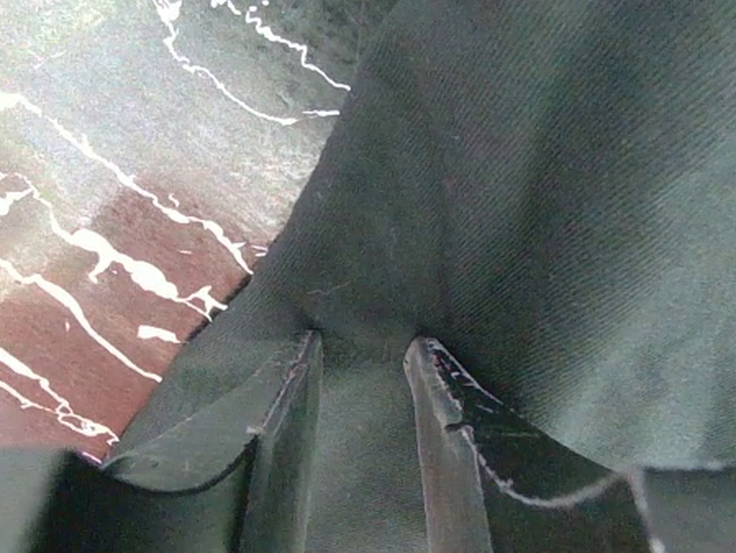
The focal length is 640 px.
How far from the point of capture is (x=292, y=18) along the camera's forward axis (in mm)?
112

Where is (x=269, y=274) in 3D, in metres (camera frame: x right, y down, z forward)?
(-0.023, 0.000, 0.147)

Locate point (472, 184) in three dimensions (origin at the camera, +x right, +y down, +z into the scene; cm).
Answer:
(2.0, -1.7, 12.0)

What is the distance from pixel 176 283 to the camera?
0.522 feet

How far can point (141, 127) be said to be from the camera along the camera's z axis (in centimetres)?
13.3

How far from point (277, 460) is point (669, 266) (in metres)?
0.08

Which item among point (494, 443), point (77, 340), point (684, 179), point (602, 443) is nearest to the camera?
point (494, 443)

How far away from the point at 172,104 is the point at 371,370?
0.08m

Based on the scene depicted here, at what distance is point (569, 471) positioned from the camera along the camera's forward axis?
2.87 inches

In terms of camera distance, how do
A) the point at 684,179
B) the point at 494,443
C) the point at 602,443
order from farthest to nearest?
the point at 602,443 > the point at 684,179 > the point at 494,443

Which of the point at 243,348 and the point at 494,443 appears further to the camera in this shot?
the point at 243,348

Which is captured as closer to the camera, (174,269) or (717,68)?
(717,68)

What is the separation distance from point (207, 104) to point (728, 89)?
0.09 m

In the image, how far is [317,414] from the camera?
0.16 metres

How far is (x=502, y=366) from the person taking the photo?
139 mm

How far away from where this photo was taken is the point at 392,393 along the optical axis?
159 mm

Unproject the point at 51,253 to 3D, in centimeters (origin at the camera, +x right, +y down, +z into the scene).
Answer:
(-8.1, -0.6, 16.3)

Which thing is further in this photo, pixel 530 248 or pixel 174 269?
pixel 174 269

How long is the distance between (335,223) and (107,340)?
0.281 ft

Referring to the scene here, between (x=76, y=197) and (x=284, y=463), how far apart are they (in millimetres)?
84

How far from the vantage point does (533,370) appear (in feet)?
0.45

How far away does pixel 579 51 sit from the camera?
0.10m
